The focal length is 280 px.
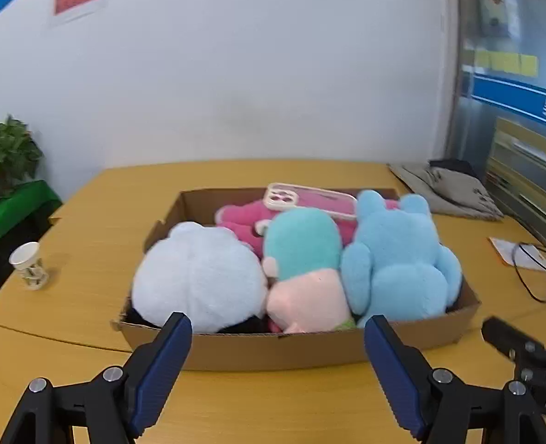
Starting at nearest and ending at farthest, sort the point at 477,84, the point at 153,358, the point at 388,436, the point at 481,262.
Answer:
1. the point at 153,358
2. the point at 388,436
3. the point at 481,262
4. the point at 477,84

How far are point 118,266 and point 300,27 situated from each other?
2.675 ft

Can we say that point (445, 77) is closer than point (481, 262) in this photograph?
No

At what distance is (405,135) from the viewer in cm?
91.8

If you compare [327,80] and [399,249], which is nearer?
[399,249]

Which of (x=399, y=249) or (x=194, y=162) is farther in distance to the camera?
(x=194, y=162)

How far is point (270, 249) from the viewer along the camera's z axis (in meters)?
0.317

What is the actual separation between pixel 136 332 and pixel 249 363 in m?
0.128

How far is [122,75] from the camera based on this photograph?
0.777 meters

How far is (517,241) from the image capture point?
52.8 cm

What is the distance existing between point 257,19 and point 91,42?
0.574 metres

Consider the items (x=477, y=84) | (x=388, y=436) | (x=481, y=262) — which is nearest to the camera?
(x=388, y=436)

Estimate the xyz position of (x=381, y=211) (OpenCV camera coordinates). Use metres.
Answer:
(0.129, -0.013, 0.324)

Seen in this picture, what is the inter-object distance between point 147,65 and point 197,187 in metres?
0.470

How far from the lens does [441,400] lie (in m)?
0.061

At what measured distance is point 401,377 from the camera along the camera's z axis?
79mm

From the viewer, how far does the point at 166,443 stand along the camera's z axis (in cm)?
21.5

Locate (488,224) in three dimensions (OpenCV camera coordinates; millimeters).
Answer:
(566, -3, 597)

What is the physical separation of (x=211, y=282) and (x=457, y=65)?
107.0cm

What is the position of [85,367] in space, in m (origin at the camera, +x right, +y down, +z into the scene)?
(-0.246, 0.184, 0.277)

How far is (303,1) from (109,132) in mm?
790

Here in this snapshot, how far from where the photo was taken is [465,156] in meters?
0.884

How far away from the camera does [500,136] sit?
679 millimetres
